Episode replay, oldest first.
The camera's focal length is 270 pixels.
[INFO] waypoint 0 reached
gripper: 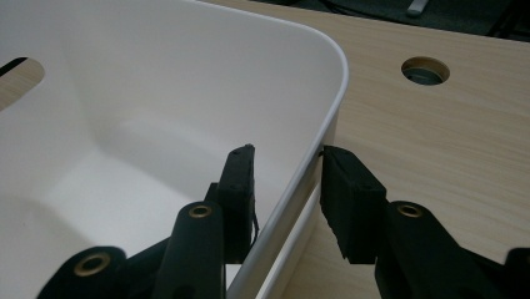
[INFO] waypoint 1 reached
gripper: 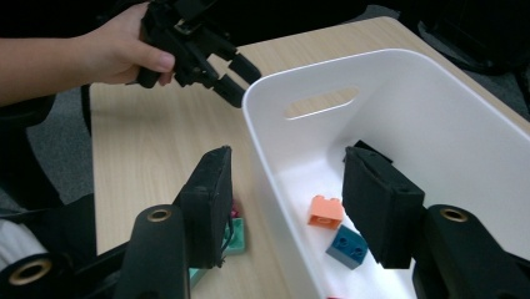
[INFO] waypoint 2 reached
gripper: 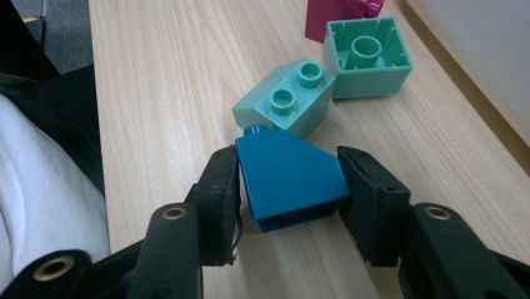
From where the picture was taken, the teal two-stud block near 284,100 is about 10.4 cm away.
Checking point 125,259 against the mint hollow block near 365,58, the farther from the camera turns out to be the mint hollow block near 365,58.
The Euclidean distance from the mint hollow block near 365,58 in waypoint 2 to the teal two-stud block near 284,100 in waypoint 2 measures 4.5 cm.
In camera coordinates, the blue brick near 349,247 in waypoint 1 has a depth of 25.8 cm.
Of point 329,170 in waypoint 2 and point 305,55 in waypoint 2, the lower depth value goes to point 329,170 in waypoint 2.
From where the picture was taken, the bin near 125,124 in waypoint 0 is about 28.8 cm away.
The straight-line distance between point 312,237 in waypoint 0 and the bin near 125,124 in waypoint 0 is 22.1 cm.
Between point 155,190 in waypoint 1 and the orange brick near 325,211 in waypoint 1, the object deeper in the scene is point 155,190 in waypoint 1.
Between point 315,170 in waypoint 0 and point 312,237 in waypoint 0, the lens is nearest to point 315,170 in waypoint 0.
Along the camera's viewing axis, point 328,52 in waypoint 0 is 14.0 cm out.
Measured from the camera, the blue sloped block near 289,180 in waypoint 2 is 8.1 cm away.
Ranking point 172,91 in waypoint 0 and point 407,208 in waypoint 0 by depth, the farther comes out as point 172,91 in waypoint 0.
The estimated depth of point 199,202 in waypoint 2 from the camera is 7.1 cm.
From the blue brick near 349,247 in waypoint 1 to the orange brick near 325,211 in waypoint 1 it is 4.2 cm.
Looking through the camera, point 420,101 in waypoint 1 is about 25.8 cm away.
